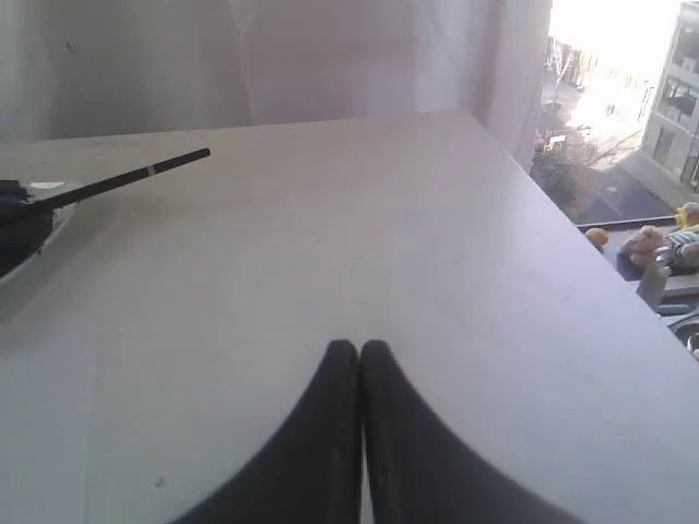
depth of the surface at (697, 97)
Roughly is fine.
188 cm
depth of the surface at (289, 57)
Roughly is fine.
76 cm
depth of the surface at (442, 466)
Roughly is fine.
7 cm
depth of the surface at (478, 424)
Roughly is fine.
32 cm
depth of the surface at (24, 368)
Roughly is fine.
35 cm
depth of the surface at (384, 162)
Roughly is fine.
64 cm
